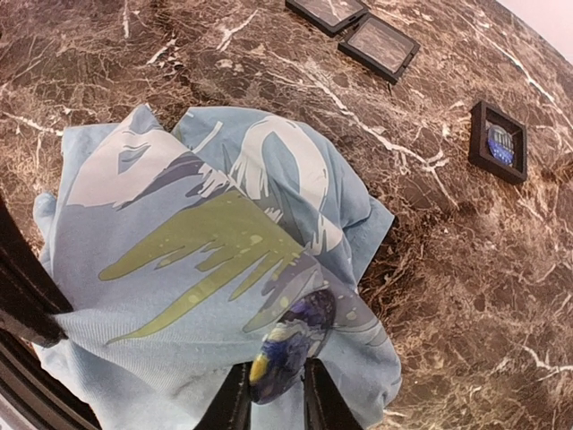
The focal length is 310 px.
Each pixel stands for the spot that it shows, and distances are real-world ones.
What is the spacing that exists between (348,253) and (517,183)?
0.731 ft

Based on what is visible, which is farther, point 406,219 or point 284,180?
point 406,219

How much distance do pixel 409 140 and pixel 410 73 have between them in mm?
81

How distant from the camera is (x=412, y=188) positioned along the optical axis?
25.2cm

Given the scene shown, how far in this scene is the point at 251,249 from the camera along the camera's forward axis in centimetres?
10.3

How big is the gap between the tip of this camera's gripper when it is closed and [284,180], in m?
0.12

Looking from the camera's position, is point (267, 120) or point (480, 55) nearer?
point (267, 120)

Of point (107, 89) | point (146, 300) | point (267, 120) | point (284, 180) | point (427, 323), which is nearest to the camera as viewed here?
point (146, 300)

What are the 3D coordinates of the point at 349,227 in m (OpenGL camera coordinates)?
(0.056, -0.009, -0.234)

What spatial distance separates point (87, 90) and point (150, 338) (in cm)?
29.0

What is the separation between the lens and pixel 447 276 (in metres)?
0.24

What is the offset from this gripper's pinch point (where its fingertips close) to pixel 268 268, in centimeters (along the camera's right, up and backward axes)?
(-0.4, 3.5, -0.5)

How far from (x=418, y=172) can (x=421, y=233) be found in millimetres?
55

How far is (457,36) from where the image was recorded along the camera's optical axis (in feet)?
0.96

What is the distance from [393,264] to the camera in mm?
239

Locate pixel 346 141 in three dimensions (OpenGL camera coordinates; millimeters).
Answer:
(59, 64, -256)

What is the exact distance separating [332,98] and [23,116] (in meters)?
0.33

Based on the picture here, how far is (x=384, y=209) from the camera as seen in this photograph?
23.6 cm

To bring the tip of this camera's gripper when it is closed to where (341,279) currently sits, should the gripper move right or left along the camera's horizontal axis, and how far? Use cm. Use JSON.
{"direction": "right", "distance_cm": 3.5}

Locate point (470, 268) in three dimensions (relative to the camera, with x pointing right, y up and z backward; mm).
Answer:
(177, -49, -242)

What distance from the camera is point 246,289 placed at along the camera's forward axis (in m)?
0.09

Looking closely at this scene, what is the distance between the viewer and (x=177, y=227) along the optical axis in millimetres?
105

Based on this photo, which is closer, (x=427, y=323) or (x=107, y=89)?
(x=427, y=323)

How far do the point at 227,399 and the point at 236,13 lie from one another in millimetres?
336

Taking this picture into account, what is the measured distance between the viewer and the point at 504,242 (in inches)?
9.78

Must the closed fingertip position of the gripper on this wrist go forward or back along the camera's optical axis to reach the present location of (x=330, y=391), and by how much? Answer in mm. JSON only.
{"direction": "back", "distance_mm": 23}

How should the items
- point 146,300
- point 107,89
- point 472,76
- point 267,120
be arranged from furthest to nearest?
1. point 472,76
2. point 107,89
3. point 267,120
4. point 146,300
